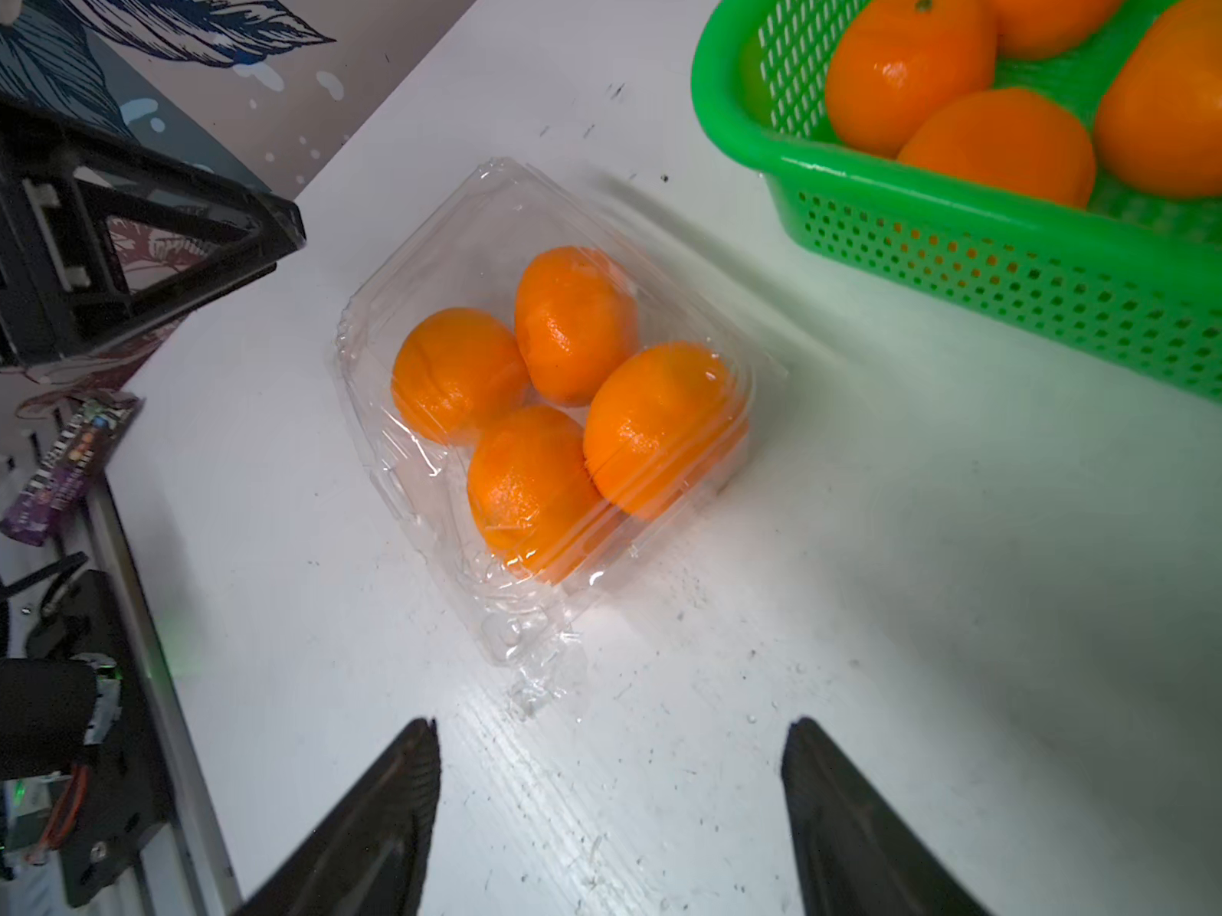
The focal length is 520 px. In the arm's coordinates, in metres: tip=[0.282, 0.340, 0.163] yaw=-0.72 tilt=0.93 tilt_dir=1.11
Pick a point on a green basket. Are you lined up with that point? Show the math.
Green basket: pixel (1142, 279)
Going straight down, the gripper lands at: (724, 721)
Gap right in the image ≈ 0.144 m
Gap up in the image ≈ 0.116 m
Image right, in the arm's axes = (cos(yaw), sin(yaw)) = (cos(-0.72), sin(-0.72)) = (0.752, -0.659)
Image up, in the arm's axes = (-sin(yaw), cos(yaw)) = (0.659, 0.752)
Move = gap right × image right + gap up × image up = 0.144 × (0.752, -0.659) + 0.116 × (0.659, 0.752) = (0.185, -0.008) m
New position = tip + move = (0.282, 0.340) + (0.185, -0.008) = (0.467, 0.332) m
Distance to move = √(0.185² + (-0.008)²) = 0.185 m
Lined up (within 0.02 m)? 0.185 ≥ 0.02, so no
